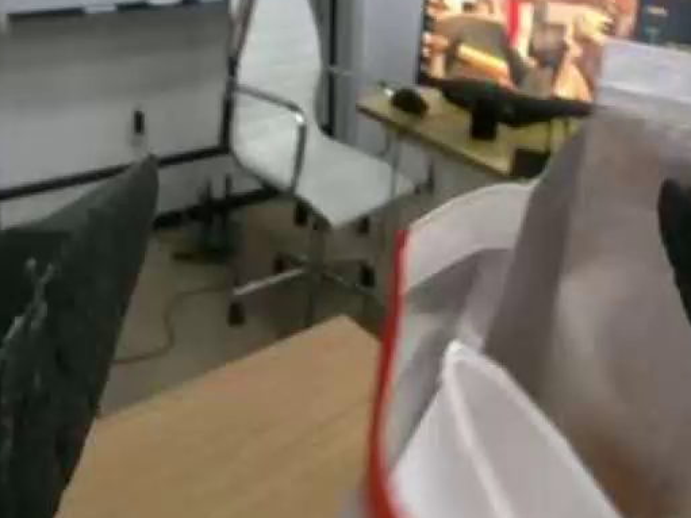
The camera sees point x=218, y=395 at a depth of 28.8 in.
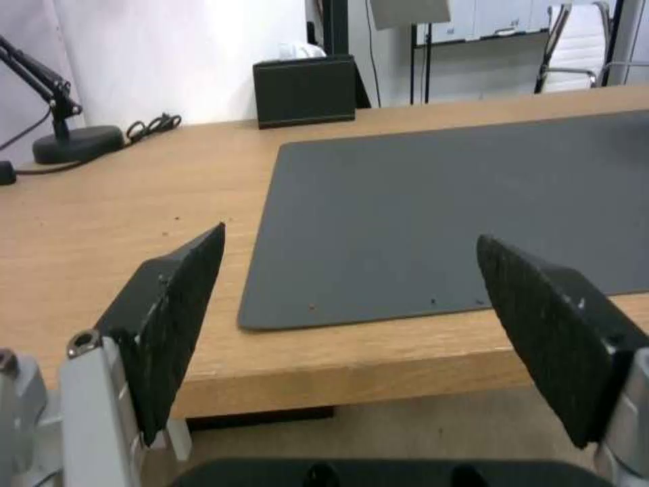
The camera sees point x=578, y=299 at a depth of 3.2 in.
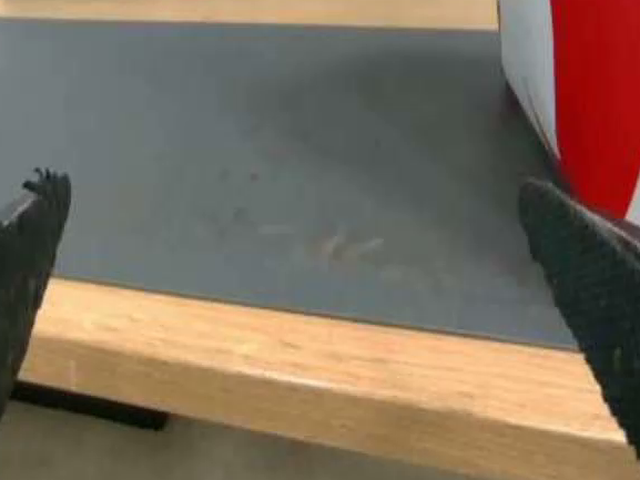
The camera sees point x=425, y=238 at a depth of 11.4 in.
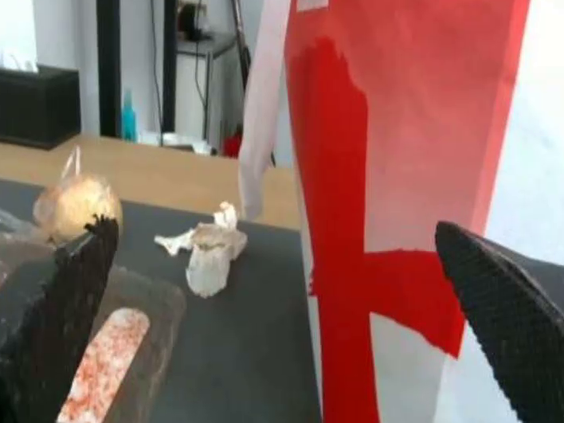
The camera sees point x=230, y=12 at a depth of 112.0 in.
